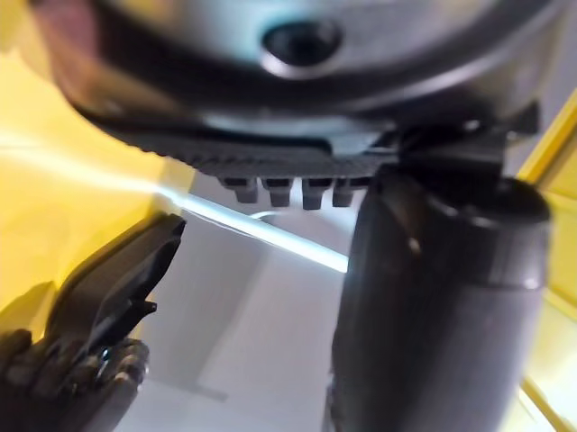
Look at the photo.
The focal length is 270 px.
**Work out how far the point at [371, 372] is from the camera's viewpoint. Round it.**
Around 6 centimetres

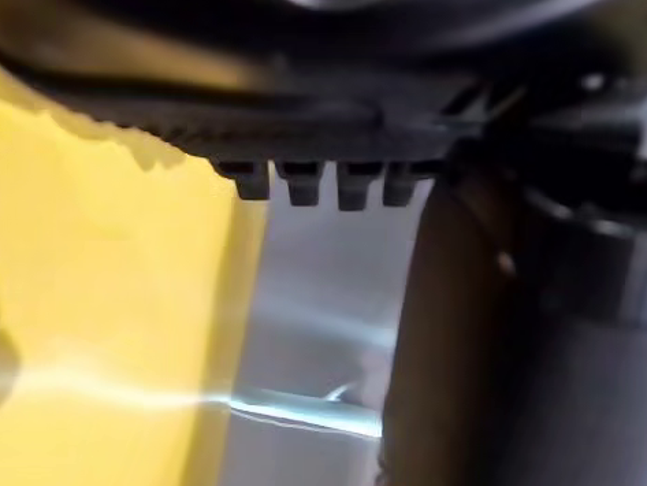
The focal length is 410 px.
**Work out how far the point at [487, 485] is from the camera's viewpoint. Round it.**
Around 5 centimetres

